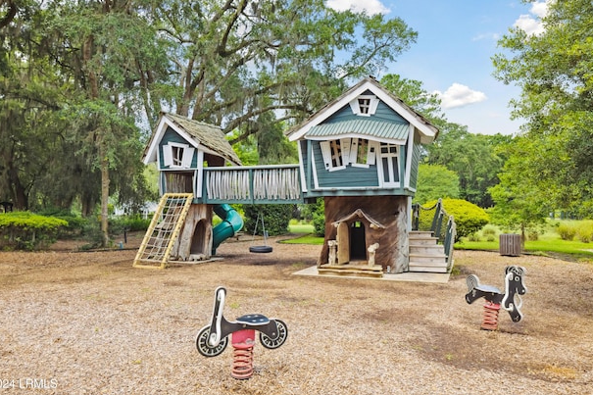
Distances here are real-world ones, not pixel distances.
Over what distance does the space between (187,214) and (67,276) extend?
4279 mm

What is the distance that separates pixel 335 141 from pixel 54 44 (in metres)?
16.4

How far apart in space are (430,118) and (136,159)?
21.8 meters

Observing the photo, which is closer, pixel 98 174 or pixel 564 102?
pixel 564 102

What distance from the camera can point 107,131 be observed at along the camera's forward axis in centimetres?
1787

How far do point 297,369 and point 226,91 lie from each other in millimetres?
19752

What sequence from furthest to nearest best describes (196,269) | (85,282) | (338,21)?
(338,21) → (196,269) → (85,282)

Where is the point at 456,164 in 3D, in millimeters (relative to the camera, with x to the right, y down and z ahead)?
(18380, -3841, 50582)

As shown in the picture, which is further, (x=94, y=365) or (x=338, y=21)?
(x=338, y=21)

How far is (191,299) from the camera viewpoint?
29.5 ft

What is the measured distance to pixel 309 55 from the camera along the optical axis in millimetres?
21178

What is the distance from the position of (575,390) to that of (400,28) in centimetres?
2054

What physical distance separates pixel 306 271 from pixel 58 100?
19782mm

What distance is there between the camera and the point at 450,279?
39.2 ft

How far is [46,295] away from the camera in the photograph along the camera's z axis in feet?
30.9

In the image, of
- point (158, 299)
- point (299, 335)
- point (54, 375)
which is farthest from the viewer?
point (158, 299)

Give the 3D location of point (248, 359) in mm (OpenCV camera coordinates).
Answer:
(-526, 1771, 4817)

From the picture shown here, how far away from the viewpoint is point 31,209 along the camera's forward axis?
28.3 meters

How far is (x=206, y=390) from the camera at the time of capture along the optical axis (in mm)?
4538

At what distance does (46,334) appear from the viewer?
6525mm

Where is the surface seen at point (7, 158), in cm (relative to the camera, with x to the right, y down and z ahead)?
(-1723, -234, 2599)

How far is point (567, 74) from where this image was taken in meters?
10.7

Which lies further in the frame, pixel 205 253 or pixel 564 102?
pixel 205 253
